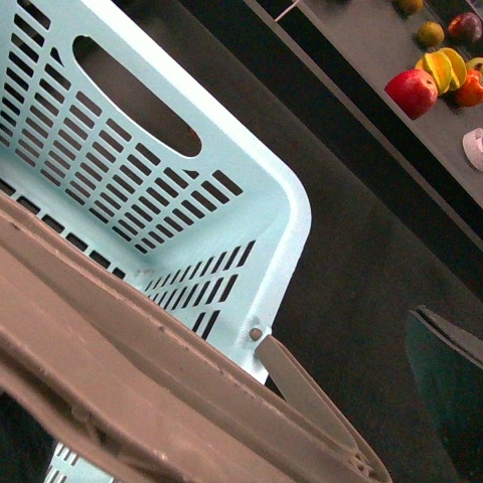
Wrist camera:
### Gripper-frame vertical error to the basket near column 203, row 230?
Down: 89 mm.

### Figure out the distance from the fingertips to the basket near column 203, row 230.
241 mm.

